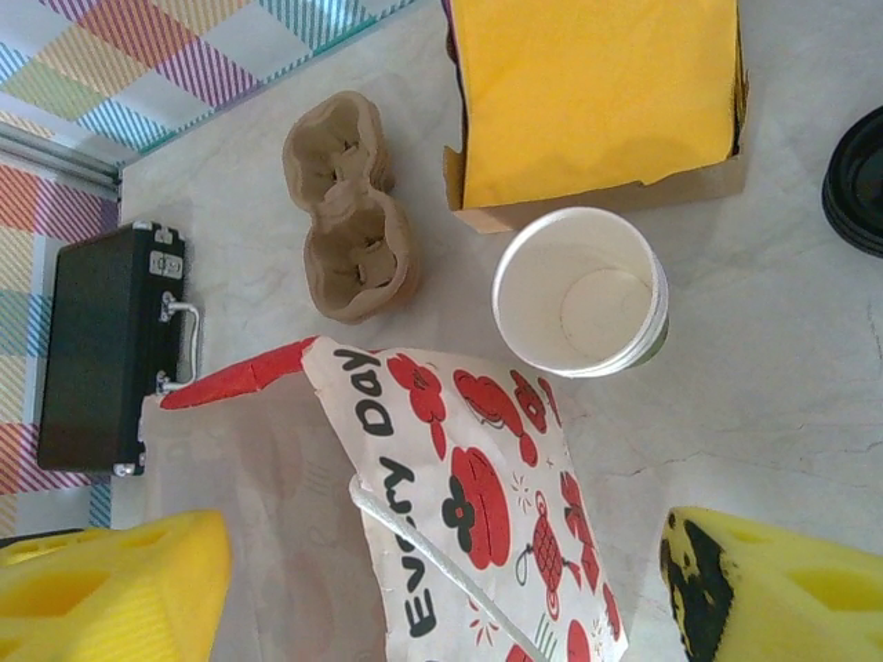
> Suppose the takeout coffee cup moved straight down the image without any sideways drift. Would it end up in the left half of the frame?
no
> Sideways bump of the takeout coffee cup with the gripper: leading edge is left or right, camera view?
right
